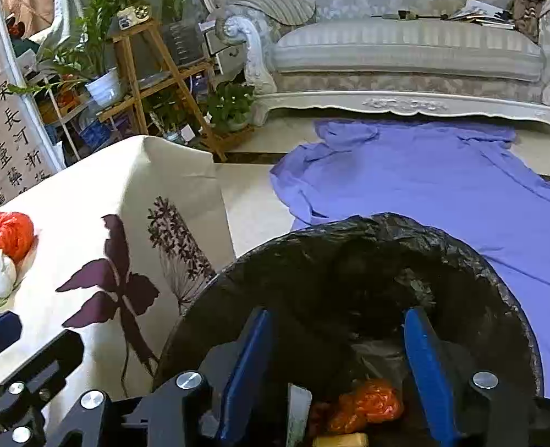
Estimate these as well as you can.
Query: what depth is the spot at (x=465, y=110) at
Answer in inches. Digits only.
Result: 50.3
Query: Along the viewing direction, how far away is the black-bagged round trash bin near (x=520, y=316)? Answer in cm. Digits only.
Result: 17.7
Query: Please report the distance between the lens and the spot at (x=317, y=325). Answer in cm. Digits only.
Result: 32.5
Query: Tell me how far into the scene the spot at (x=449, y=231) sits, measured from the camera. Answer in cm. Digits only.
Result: 94.2
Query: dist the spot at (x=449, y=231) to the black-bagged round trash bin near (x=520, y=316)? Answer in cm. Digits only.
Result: 85.1
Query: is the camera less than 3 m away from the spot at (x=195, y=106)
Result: yes
